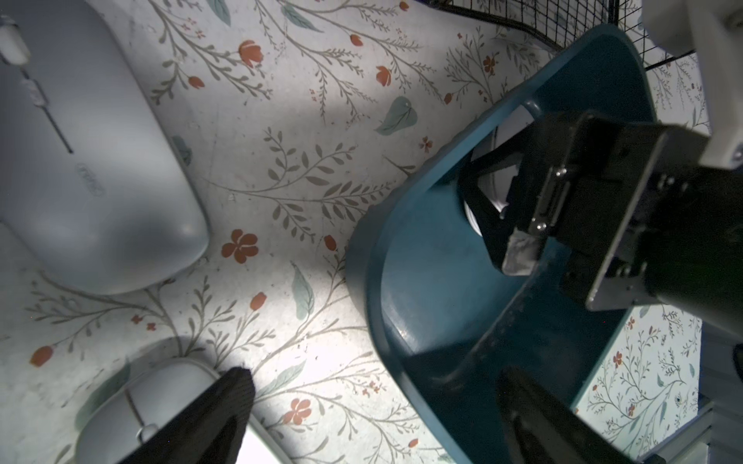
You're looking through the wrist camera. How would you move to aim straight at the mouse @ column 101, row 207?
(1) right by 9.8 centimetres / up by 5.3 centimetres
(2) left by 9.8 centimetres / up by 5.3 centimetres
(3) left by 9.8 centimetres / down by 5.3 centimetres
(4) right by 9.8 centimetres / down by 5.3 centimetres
(2)
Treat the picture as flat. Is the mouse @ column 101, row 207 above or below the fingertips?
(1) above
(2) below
(1)
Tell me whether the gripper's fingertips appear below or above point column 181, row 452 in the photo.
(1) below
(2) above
(2)
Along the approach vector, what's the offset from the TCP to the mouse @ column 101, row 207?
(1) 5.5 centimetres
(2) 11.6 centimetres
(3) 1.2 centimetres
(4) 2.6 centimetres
(4)
